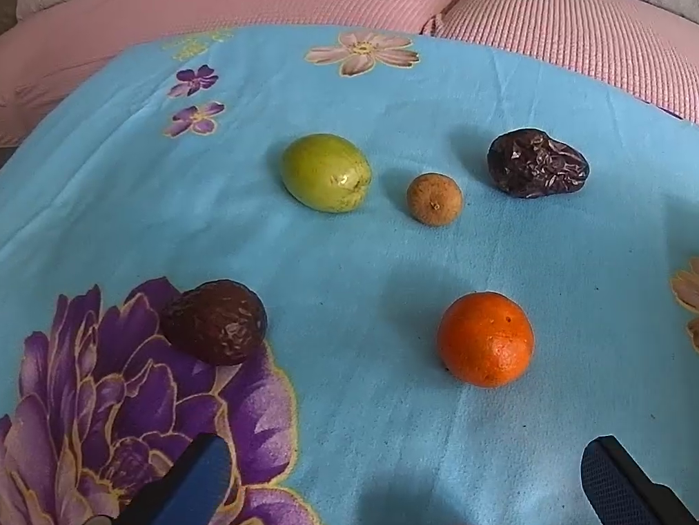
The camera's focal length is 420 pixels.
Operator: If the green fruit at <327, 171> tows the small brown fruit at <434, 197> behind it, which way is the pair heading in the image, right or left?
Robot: left
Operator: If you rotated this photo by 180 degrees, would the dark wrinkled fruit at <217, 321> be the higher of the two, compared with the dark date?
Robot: yes
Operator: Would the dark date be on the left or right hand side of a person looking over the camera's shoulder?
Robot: right
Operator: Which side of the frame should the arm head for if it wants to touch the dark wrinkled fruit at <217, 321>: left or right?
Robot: left
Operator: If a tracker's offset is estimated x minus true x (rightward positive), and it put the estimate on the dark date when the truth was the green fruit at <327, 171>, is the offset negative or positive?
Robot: positive
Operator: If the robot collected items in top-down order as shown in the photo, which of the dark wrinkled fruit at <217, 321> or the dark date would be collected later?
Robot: the dark wrinkled fruit
